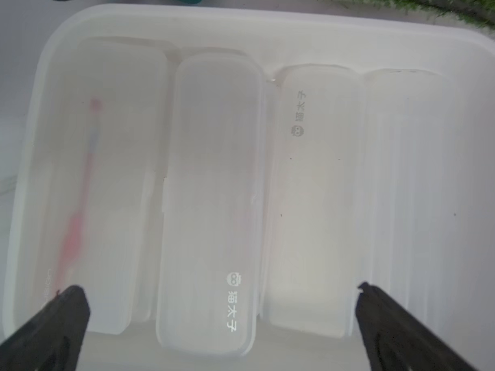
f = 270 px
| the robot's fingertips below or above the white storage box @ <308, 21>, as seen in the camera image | Below. |
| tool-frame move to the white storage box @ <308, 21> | 5.9 cm to the right, 7.4 cm up, 15.6 cm forward. |
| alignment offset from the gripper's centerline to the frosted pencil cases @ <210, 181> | 1.3 cm to the left, 3.1 cm down. |
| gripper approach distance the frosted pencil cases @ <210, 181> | 11.8 cm. |
